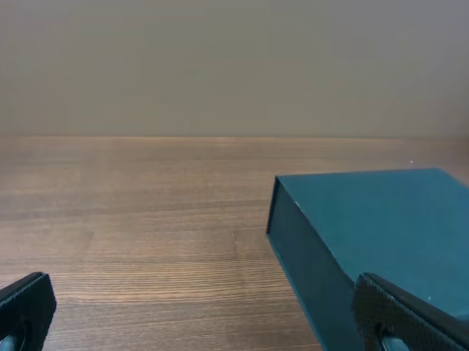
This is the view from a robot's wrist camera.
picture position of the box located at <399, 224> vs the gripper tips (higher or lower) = higher
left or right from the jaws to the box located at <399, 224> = right
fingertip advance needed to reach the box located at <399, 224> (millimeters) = 157
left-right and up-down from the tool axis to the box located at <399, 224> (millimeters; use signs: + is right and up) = 167, -87
